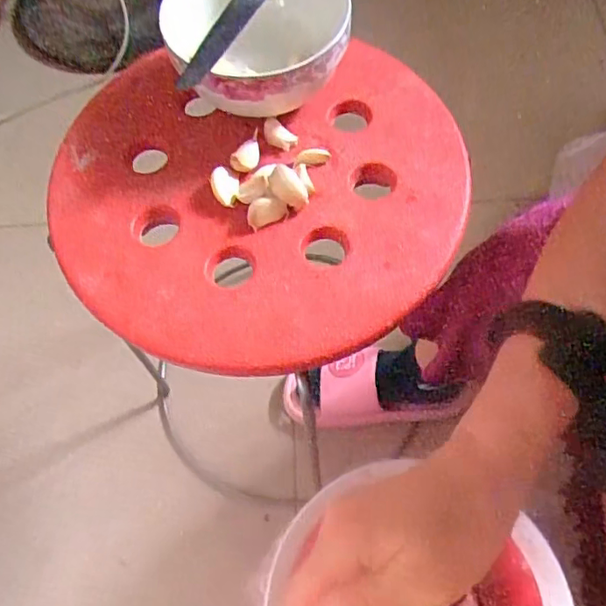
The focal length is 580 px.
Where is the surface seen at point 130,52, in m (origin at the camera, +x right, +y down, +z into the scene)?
(-0.322, -0.465, 1.077)

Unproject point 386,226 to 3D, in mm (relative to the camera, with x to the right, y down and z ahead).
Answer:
(58, -53, 398)

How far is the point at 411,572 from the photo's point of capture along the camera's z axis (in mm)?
246

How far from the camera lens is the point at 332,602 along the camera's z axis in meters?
0.24

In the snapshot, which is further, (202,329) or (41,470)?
(41,470)

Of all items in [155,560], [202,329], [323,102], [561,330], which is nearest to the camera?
[561,330]

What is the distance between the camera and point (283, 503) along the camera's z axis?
29.65 inches

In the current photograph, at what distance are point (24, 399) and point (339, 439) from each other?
45.6cm

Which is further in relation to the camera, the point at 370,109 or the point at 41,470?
the point at 41,470

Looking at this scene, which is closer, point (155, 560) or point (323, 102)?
point (323, 102)

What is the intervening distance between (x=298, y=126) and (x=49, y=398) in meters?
0.59

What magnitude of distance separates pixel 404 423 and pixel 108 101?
1.681 ft

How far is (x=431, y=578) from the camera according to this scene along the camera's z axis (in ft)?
0.80

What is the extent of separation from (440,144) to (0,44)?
38.74 inches

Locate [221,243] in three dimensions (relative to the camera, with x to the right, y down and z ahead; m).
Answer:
(-0.056, -0.041, 0.396)

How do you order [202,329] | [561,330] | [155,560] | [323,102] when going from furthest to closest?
[155,560] > [323,102] > [202,329] > [561,330]

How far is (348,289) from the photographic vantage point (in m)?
0.38

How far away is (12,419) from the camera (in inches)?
32.68

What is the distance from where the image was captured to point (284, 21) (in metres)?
0.45

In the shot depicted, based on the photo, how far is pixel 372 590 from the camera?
0.24 m

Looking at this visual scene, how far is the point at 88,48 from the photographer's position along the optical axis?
3.464 feet

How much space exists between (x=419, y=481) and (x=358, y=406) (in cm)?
46.7

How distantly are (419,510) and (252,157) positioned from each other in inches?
10.35
